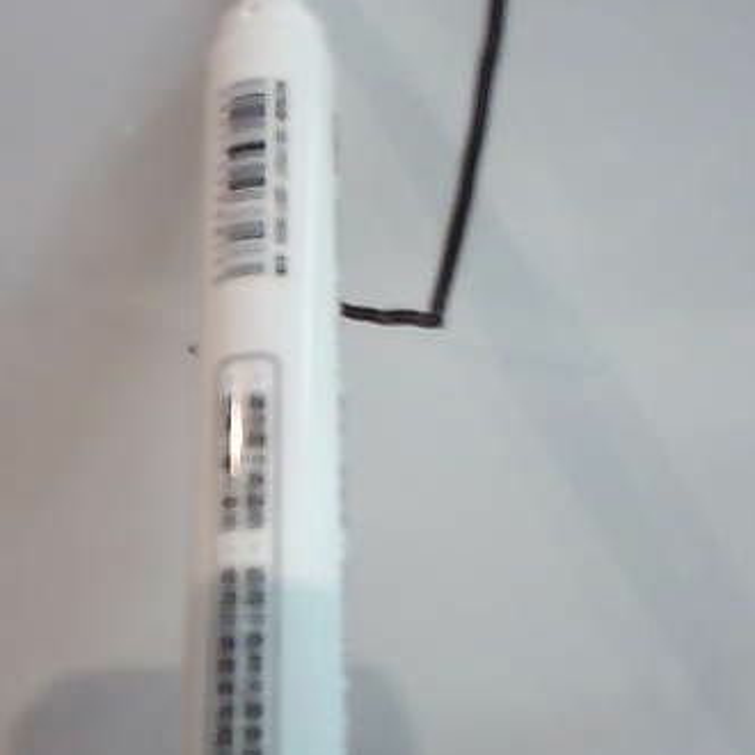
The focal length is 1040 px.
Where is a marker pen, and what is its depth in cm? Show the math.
Position in the image: (261, 481)
Edges: (200, 455), (342, 455)
Apparent span = 342 - 200 = 142 px
True span ≈ 1.4 cm
Distance from the camera = focal length × true span / apparent span = 1040 × 1.4 / 142 = 10.3 cm
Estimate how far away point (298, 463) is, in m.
0.097
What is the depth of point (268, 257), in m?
0.104
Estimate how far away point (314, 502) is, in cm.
9.6
